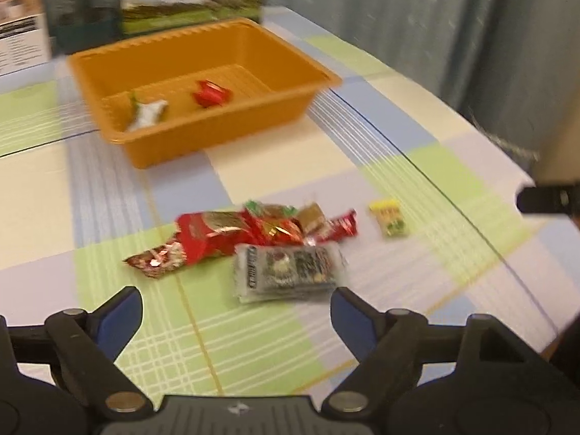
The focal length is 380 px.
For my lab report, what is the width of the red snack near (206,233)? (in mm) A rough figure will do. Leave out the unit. 35
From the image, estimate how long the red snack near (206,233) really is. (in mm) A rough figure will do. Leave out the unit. 56
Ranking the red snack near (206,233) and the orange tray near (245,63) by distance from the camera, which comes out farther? orange tray
